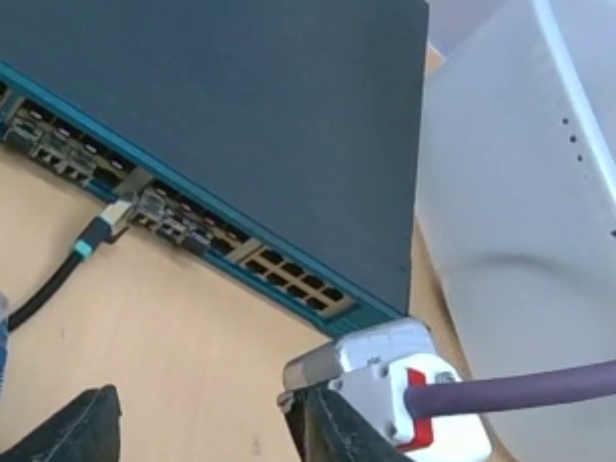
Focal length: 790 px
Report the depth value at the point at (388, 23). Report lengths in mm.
554 mm
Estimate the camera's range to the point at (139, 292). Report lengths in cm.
37.5 cm
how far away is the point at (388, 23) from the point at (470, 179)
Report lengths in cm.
12.8 cm
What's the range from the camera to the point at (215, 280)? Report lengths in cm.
40.9 cm
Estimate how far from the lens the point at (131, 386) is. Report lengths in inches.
13.7 in
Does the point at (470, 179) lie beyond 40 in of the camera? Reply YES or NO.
NO
